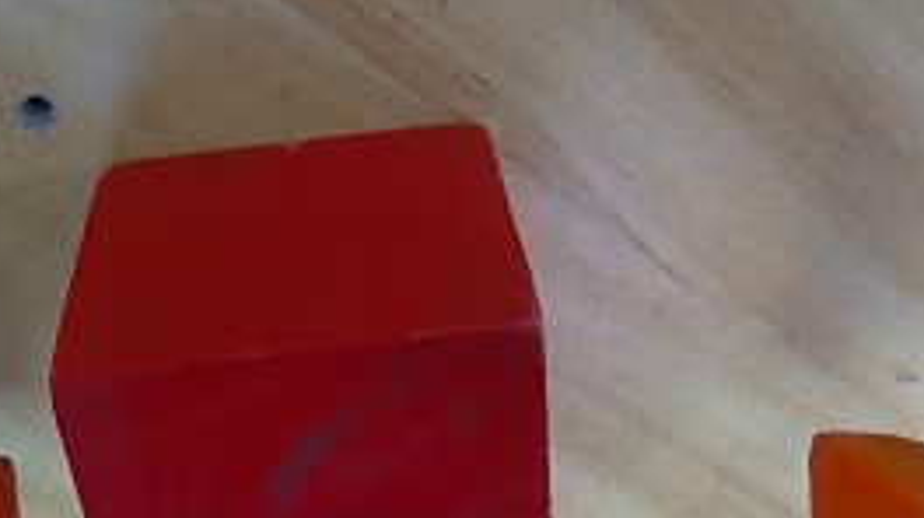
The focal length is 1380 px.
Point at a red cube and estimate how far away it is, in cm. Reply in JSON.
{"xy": [309, 414], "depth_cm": 11.0}
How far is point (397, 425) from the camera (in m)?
0.111
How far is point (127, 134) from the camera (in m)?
0.141
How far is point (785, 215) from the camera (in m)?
0.148
